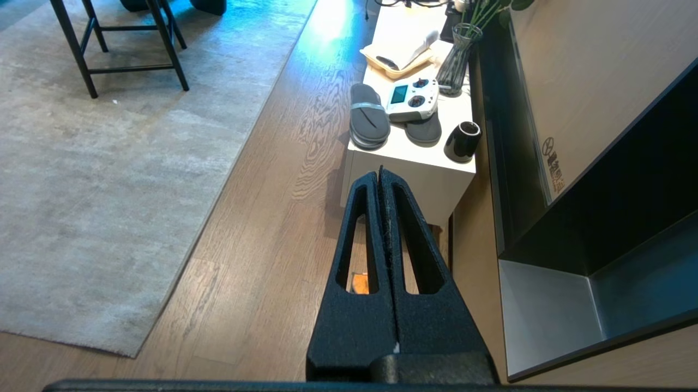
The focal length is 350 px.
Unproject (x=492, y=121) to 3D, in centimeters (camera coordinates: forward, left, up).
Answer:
(113.3, -47.2, 24.0)

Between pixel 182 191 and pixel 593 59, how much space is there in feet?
4.423

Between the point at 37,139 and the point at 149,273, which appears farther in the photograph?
the point at 37,139

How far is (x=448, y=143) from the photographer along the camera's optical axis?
1.048 m

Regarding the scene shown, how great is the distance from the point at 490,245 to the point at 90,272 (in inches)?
49.68

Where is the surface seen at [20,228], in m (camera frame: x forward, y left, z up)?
(1.205, 1.141, -0.121)

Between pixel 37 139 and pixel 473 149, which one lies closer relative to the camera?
pixel 473 149

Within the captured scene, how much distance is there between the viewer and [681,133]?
0.562 metres

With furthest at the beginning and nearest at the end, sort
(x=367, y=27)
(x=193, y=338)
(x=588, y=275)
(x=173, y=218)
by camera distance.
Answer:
(x=367, y=27), (x=173, y=218), (x=193, y=338), (x=588, y=275)

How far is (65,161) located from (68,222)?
0.309 metres

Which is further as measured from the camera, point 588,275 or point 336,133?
point 336,133

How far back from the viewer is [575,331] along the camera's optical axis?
0.811m

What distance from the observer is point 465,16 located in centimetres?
123.1

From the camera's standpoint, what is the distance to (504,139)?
1024 millimetres

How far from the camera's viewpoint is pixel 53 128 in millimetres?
1481

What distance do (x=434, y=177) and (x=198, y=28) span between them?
1758 mm

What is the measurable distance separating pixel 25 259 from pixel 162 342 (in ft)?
1.852

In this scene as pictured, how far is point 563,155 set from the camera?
742 millimetres

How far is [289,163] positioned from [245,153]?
20.0 cm

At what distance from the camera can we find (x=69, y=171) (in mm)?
1364

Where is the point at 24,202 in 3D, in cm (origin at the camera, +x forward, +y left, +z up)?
(126.2, 118.1, -3.3)

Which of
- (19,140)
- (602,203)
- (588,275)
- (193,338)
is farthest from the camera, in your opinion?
(19,140)

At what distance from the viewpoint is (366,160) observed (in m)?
1.055
